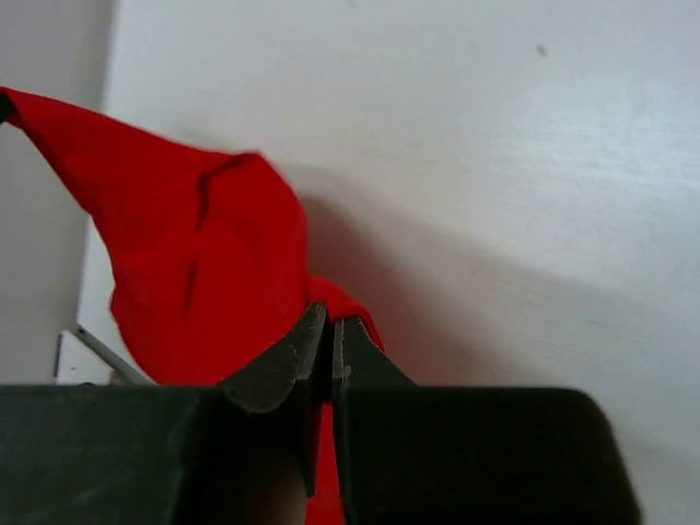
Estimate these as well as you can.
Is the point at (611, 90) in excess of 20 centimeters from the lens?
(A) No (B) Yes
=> (B)
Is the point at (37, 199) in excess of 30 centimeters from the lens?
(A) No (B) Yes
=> (B)
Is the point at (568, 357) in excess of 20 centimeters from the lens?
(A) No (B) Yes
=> (B)
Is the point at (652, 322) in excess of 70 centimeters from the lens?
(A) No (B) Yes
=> (A)
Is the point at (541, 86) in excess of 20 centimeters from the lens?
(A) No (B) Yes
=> (B)
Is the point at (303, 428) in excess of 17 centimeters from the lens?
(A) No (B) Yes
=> (A)
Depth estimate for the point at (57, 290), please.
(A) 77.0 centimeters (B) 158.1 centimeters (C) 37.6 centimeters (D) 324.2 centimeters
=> (A)
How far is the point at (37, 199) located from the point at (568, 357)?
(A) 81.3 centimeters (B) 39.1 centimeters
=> (A)
